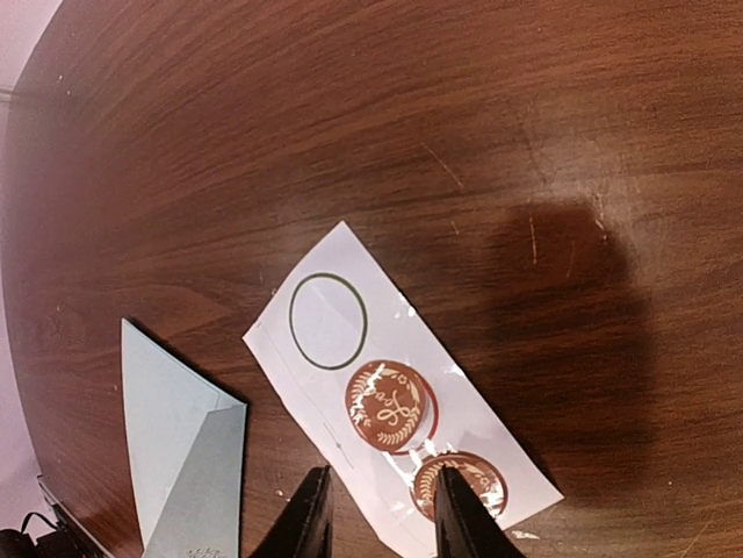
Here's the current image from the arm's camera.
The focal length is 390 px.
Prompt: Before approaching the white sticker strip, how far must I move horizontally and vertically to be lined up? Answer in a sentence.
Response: 0.4 centimeters to the right and 0.6 centimeters up should do it.

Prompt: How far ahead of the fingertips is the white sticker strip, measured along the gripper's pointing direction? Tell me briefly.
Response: Approx. 3.7 centimeters.

